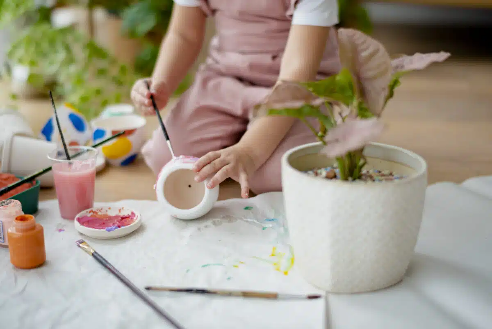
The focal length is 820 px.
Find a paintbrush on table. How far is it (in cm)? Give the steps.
Location: (235, 292)
Opposite edges: (145, 288), (320, 297)
Size in the image = √((320 − 145)² + (297 − 288)²) = 175 px
Physical size ≈ 19.1 cm
Distance from the camera = focal length × physical size ÷ size in the image = 820 × 19.1 ÷ 175 = 89.5 cm
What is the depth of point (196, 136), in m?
1.250
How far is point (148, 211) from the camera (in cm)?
109.0
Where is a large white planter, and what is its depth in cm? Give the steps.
Location: (352, 219)
Opposite edges: (290, 239), (423, 197)
Size in the image = √((423 − 290)² + (239 − 197)²) = 139 px
Physical size ≈ 14.5 cm
Distance from the camera = focal length × physical size ÷ size in the image = 820 × 14.5 ÷ 139 = 85.5 cm
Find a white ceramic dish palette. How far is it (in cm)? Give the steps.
Location: (110, 228)
Opposite edges: (74, 223), (141, 220)
Size in the image = √((141 − 74)² + (223 − 220)²) = 67 px
Physical size ≈ 8.4 cm
Distance from the camera = focal length × physical size ÷ size in the image = 820 × 8.4 ÷ 67 = 102.8 cm
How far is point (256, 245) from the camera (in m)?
0.998
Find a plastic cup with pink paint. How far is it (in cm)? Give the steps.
Location: (74, 178)
Opposite edges: (73, 219), (75, 146)
Size in the image = √((75 − 73)² + (219 − 146)²) = 73 px
Physical size ≈ 9.4 cm
Distance from the camera = focal length × physical size ÷ size in the image = 820 × 9.4 ÷ 73 = 105.6 cm
